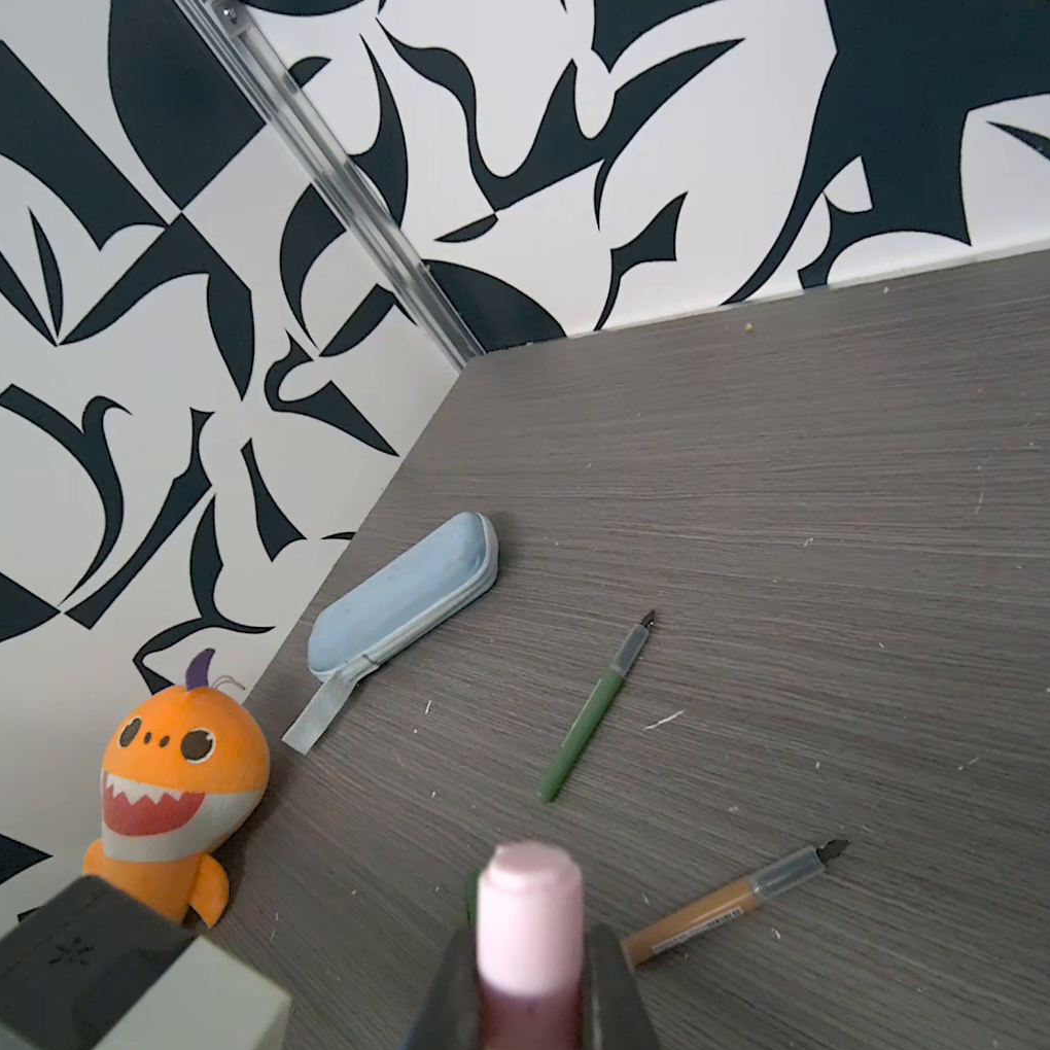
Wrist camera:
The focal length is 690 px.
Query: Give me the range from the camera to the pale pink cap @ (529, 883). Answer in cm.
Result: 8.7 cm
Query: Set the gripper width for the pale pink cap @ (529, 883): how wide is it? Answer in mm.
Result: 14 mm
